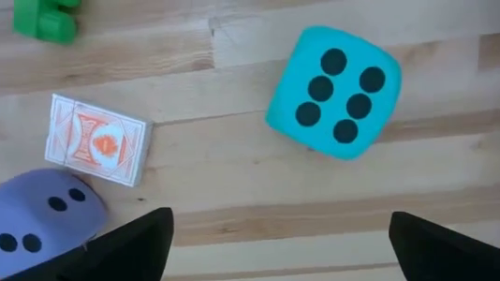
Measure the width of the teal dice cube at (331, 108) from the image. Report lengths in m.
About 0.079 m.
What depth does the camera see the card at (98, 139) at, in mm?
About 286 mm.
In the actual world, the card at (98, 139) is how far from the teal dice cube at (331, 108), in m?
About 0.215 m.
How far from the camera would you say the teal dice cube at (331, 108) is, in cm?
About 20.8 cm.
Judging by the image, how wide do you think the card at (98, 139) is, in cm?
About 6.4 cm.
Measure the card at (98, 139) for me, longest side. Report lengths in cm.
About 9.3 cm.
